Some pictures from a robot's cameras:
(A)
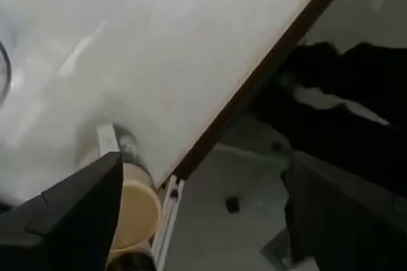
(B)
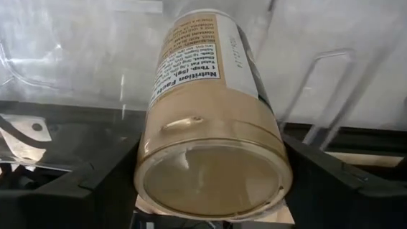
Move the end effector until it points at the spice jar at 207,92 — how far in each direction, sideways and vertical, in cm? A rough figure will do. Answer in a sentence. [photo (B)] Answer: You'd go 0 centimeters left and 3 centimeters up.
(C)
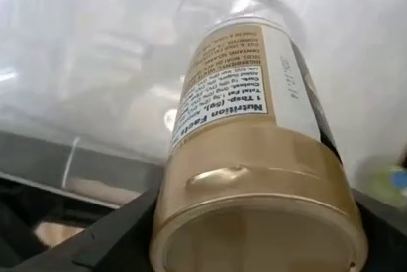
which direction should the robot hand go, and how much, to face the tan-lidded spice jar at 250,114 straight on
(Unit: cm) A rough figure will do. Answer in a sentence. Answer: Correction is 0 centimeters left and 3 centimeters up.
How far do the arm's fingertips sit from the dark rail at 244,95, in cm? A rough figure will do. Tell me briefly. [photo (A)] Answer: 26 centimeters in a straight line.
